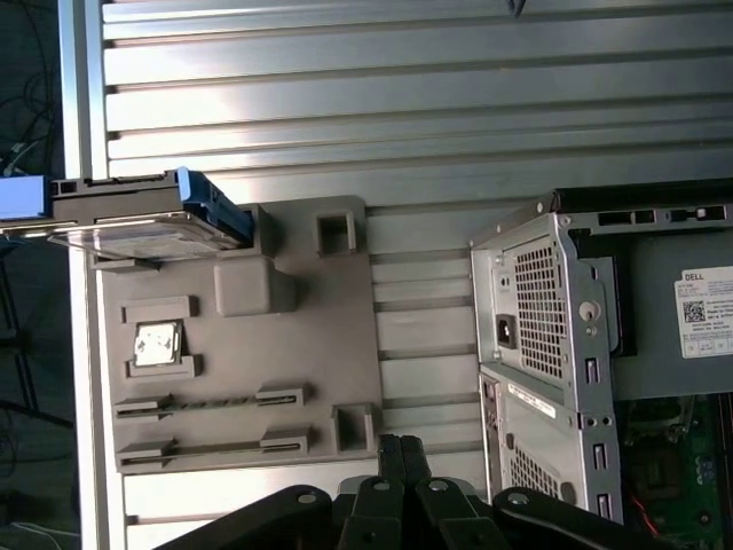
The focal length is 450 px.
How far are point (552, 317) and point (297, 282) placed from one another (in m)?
0.199

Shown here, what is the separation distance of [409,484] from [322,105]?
1.101 ft

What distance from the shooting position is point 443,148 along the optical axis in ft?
1.252

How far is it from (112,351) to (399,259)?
0.804ft

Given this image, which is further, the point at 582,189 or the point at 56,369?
the point at 56,369

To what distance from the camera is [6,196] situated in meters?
0.215

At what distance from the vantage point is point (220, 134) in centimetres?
38.0

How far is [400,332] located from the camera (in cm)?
37.4

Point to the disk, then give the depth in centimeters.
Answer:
(143, 214), 22.2 centimeters

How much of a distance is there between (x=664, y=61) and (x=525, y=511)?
43.6 cm

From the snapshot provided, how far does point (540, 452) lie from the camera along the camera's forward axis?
25.0 centimetres

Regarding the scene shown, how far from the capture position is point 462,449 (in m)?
0.371

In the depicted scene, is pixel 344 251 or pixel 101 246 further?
pixel 344 251

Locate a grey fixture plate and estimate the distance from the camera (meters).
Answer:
[309,332], 0.368 meters

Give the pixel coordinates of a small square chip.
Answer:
(158,342)

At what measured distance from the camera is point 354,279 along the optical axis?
371mm

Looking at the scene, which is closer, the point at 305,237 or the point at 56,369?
the point at 305,237

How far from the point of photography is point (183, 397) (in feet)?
1.195

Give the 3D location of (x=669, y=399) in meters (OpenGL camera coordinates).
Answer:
(0.233, -0.091, -0.345)

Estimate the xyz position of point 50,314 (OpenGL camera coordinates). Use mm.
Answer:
(-835, -89, -1186)
